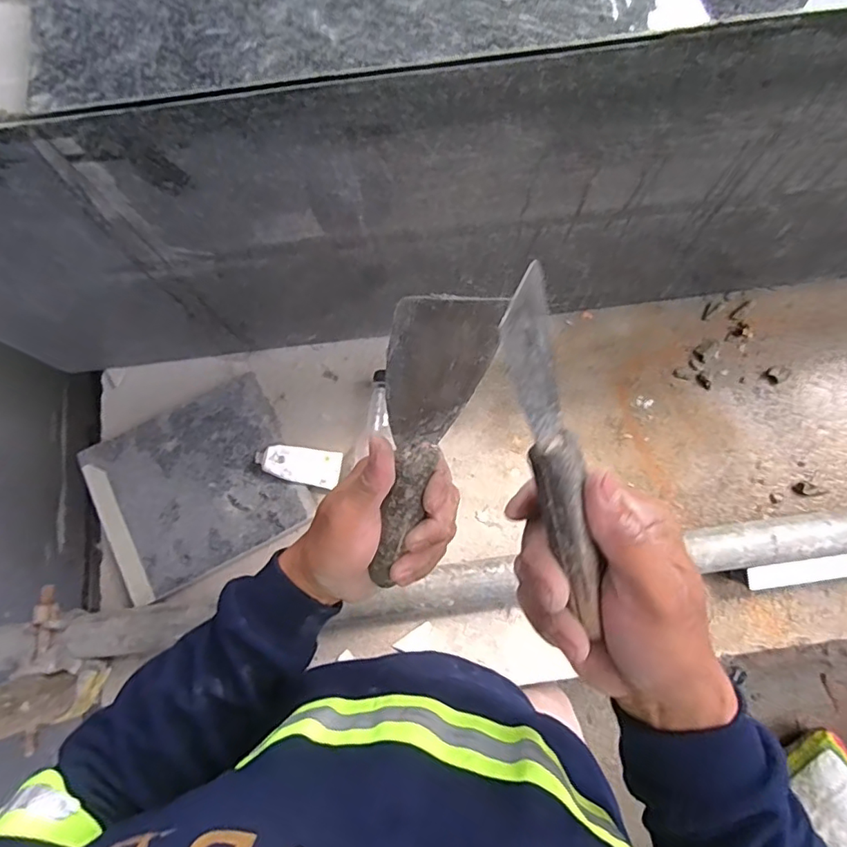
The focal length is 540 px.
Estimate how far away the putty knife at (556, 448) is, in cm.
23.5
